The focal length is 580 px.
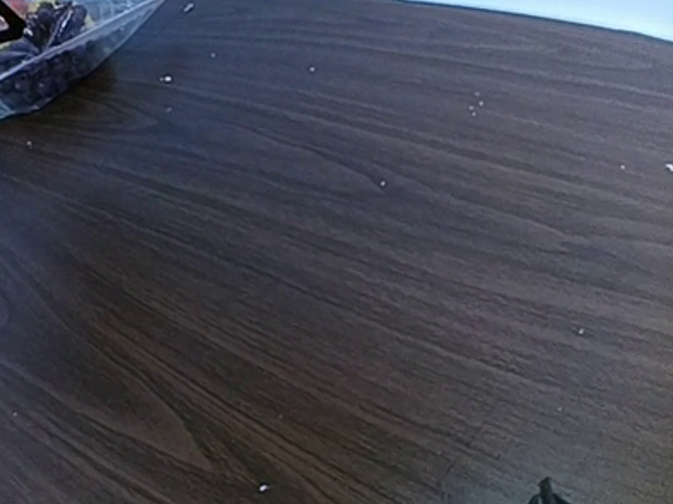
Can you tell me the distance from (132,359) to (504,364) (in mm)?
190

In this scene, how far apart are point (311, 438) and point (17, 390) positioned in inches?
6.87

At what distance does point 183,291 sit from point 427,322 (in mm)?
138

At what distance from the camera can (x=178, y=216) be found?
363 millimetres

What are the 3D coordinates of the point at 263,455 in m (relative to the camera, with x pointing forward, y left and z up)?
(0.247, 0.031, -0.091)

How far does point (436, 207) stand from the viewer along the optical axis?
32.9 centimetres

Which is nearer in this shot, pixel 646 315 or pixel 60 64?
pixel 646 315

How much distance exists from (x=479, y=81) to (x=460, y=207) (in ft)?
0.42

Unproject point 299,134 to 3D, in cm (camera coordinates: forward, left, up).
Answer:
(39.7, 2.5, 8.2)

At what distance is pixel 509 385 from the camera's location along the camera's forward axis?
0.25 metres

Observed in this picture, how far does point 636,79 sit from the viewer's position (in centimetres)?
37.6

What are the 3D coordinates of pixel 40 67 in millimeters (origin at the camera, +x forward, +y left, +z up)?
(478, 278, 175)

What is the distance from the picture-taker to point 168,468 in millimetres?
248

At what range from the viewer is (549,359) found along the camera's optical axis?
25.4cm

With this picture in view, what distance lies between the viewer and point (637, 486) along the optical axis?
0.676ft

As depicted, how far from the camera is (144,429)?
0.26m

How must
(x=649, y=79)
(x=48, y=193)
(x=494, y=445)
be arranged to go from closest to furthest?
1. (x=494, y=445)
2. (x=649, y=79)
3. (x=48, y=193)

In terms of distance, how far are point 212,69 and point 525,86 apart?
0.27 m

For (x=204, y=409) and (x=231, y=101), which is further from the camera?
(x=231, y=101)

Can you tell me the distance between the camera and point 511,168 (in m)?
0.34

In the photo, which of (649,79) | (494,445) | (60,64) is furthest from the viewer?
(60,64)

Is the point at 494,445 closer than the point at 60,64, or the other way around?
the point at 494,445

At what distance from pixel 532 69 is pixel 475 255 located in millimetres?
186
